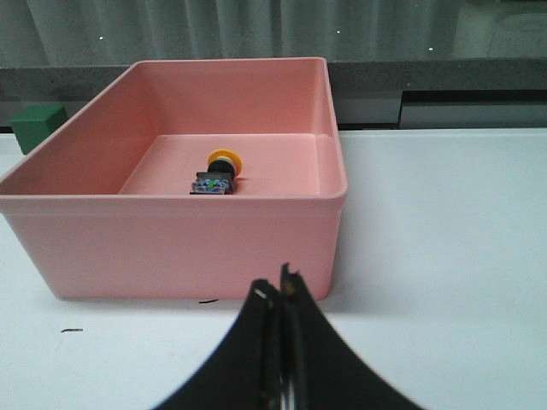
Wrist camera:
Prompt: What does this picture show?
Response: It shows a pink bin with a small yellow and black electronic-looking part inside, on a white table in front of a dark gripper.

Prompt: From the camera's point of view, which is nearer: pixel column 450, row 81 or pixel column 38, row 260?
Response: Pixel column 38, row 260.

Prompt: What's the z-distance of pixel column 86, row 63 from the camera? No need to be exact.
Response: 553mm.

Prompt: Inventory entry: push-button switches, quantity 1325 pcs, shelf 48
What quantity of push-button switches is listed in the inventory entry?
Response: The listed quantity is 1325 pcs.

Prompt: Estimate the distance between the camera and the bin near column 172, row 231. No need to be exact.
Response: 283mm.

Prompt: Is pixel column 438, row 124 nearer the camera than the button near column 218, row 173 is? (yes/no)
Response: No.

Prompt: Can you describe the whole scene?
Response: A pink plastic bin sits on a white surface, holding a small part with a round yellow top, a black body and what looks like a circuit board. A green block is partly visible behind the bin on the left, and a grey metallic structure runs across the background. The dark tips of a gripper reach in from the bottom of the view.

